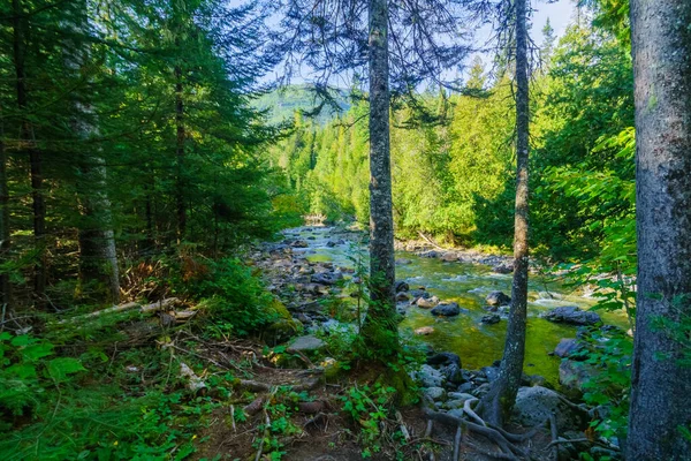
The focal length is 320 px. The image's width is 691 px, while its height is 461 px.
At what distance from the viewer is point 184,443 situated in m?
2.84

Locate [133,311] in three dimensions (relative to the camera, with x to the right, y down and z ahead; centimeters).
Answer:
(-166, 63, 248)

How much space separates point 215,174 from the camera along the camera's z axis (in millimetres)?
6707

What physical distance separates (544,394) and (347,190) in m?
47.7

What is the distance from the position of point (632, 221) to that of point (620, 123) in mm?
3180

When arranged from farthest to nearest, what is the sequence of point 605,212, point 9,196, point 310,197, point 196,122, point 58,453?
point 310,197 → point 196,122 → point 605,212 → point 9,196 → point 58,453

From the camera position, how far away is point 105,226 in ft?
10.8

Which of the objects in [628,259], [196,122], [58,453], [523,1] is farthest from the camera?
[196,122]

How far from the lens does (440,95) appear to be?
6.34 m

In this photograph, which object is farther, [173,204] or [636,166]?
[173,204]

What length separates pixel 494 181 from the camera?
846 inches

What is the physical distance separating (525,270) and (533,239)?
1326 mm

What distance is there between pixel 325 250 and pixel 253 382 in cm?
2072

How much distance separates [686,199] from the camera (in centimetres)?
228

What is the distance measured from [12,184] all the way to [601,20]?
347 inches

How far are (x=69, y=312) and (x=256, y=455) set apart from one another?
195 cm

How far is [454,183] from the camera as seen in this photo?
24.9m

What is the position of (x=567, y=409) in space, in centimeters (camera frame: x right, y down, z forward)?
(354, 286, 509)

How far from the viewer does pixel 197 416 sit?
3250 mm

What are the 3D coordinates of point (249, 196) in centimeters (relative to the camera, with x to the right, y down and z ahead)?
(-218, -77, 721)

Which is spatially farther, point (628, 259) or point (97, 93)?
point (628, 259)

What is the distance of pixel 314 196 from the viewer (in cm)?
5056

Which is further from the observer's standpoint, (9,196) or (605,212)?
(605,212)
